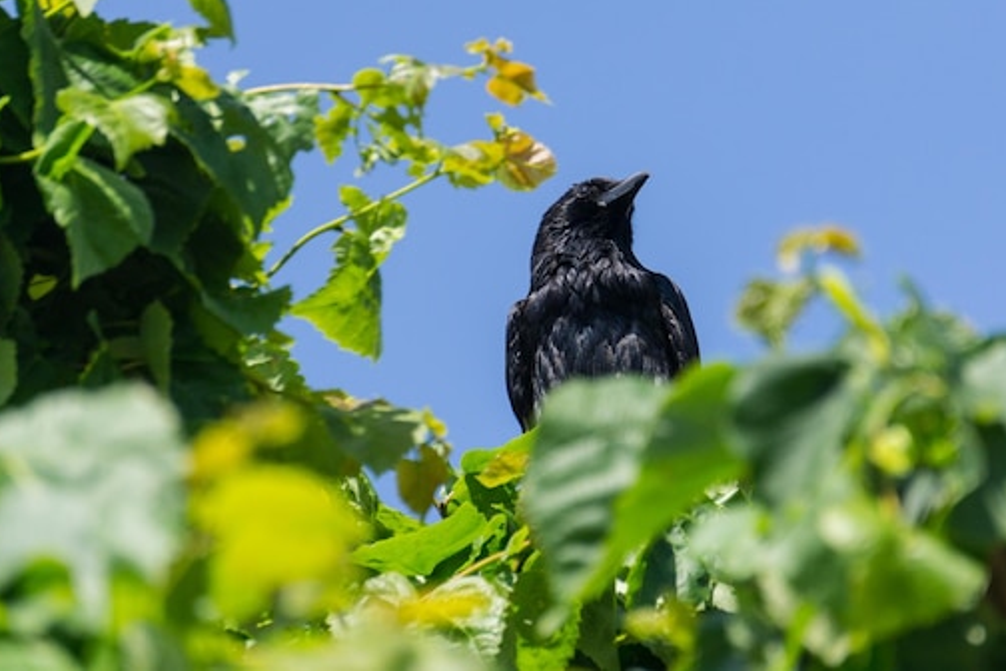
Need depth of point [64, 484] from the camera. Tell me briefly.

I'd estimate 1.45 meters.

between point [689, 428] and point [342, 458] which is further from camera
Tell me briefly.

I'd go with point [342, 458].

Depth to the sunlit leaf at [585, 474], please. Tell me briefly.

It's about 1.57 meters away.

Can you estimate how far the bright yellow-green leaf at [276, 540] is from the sunlit leaf at [585, 474]? Tell me briefly.

roughly 0.22 meters

